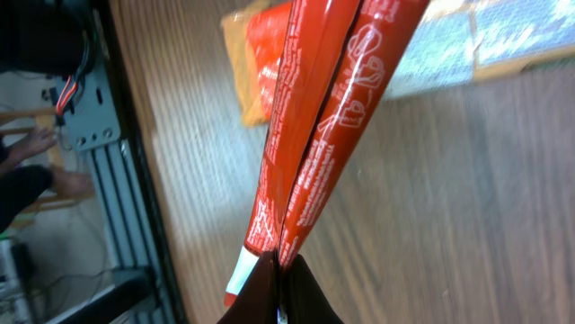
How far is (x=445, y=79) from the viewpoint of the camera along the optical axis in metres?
0.181

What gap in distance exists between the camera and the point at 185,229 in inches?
11.81

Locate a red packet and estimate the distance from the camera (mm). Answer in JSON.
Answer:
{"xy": [316, 135], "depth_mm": 70}

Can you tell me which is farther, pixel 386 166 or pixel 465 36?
pixel 386 166

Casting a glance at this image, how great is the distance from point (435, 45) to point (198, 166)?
22.2 centimetres

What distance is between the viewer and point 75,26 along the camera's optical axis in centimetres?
26.1

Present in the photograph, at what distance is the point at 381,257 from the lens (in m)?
0.232

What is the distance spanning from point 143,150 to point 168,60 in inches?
3.80

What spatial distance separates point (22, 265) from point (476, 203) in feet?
7.610

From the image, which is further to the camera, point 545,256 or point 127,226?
point 127,226

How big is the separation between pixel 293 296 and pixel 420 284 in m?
0.200

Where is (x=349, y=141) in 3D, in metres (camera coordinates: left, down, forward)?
(-0.015, -0.005, 0.069)

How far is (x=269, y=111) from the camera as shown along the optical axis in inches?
8.60

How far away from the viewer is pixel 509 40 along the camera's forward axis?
0.162 meters

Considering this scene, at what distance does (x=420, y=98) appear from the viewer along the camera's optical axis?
0.210 meters

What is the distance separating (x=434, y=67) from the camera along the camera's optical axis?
17.8cm

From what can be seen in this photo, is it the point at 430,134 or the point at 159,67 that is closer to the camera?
the point at 430,134

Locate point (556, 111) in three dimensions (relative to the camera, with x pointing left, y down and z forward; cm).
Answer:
(-17.3, -3.2, 18.4)
